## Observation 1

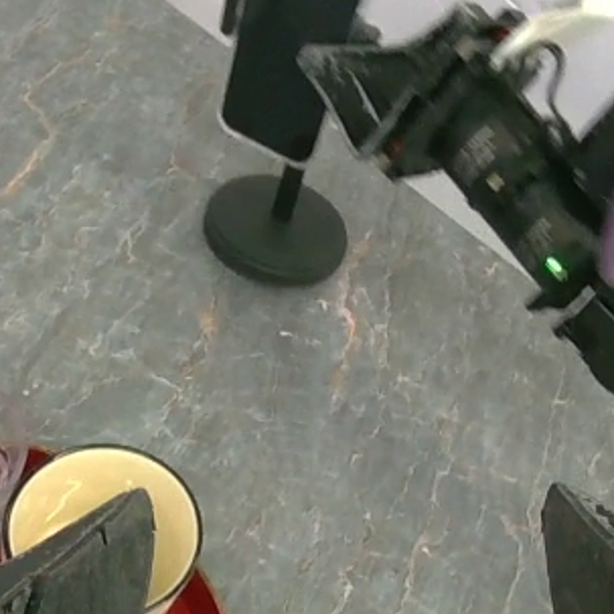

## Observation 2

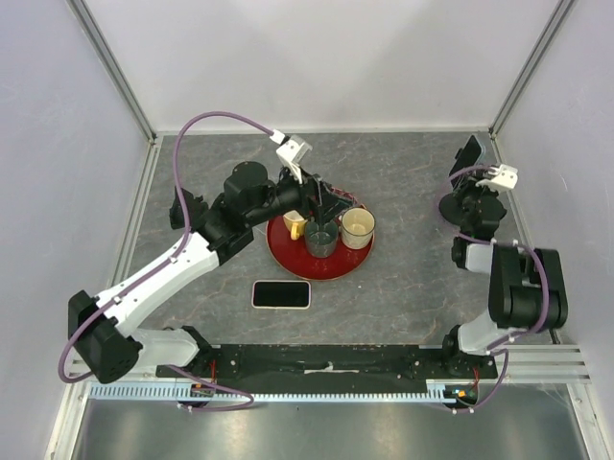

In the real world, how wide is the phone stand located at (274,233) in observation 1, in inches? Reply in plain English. Something like 4.1 inches.
